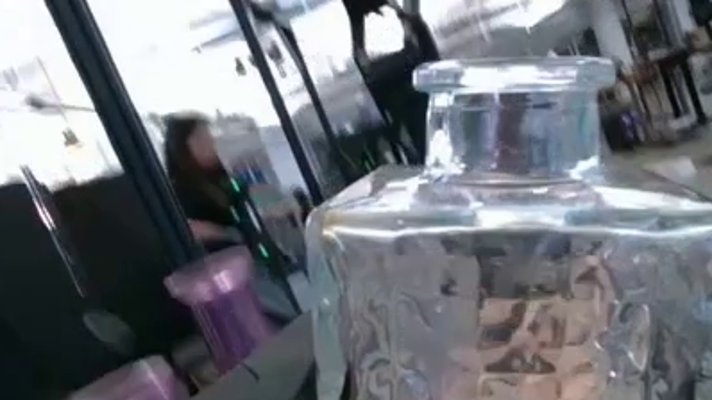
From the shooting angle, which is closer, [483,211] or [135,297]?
[483,211]

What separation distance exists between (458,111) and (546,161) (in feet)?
0.047

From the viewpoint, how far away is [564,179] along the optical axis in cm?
7.7

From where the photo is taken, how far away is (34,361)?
2.800 metres

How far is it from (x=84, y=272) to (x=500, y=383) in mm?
3430

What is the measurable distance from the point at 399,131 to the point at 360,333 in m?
0.637

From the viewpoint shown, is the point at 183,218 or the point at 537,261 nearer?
the point at 537,261

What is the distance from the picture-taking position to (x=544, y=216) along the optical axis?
69 mm

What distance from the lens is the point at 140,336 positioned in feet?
10.105

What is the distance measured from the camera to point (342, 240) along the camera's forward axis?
0.234 feet

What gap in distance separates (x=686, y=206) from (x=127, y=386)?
0.162m

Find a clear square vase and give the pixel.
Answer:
(523, 333)

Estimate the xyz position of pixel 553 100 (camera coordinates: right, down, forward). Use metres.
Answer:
(0.028, -0.014, 0.079)

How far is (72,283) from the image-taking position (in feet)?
10.289

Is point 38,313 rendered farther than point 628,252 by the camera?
Yes

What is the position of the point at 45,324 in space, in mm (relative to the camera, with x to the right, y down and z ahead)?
(-1456, 595, 2933)

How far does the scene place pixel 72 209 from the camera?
338.6cm

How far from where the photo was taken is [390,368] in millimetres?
72
